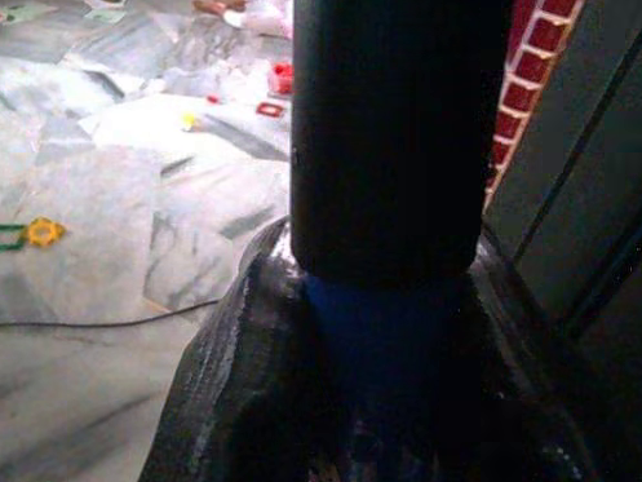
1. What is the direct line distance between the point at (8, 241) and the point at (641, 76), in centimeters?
112.0
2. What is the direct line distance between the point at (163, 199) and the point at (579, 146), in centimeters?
103.1
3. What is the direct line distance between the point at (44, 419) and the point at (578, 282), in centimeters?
79.3
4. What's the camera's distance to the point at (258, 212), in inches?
48.6
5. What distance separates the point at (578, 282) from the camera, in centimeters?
39.8
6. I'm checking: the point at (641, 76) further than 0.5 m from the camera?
no
